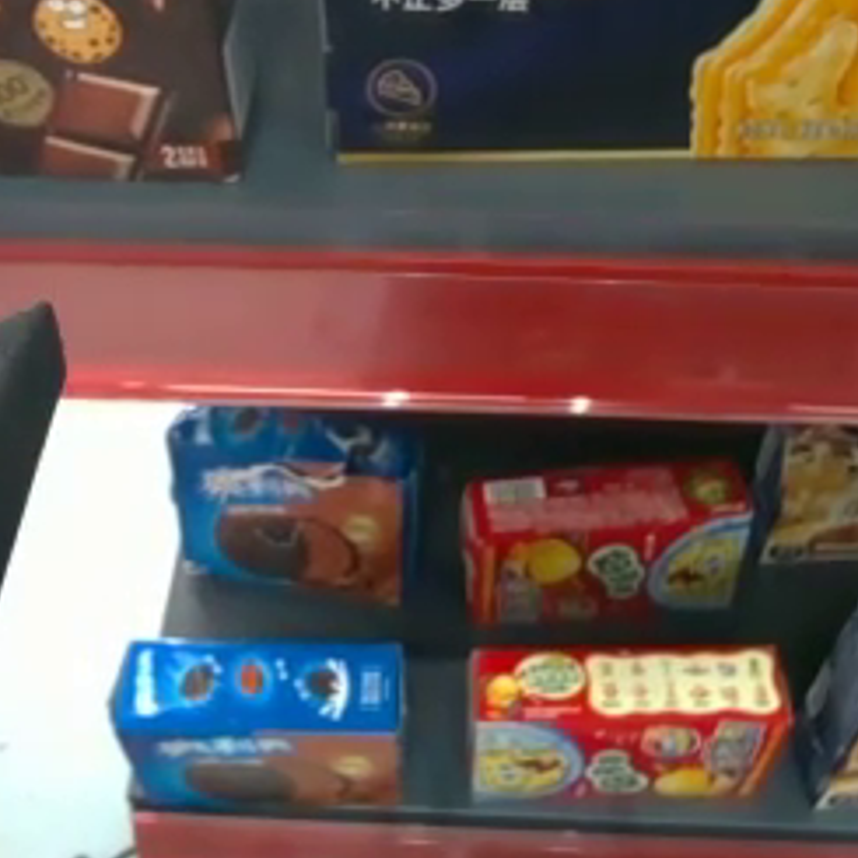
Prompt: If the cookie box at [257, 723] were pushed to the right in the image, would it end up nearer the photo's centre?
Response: yes

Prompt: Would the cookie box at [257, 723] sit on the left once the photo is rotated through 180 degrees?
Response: no

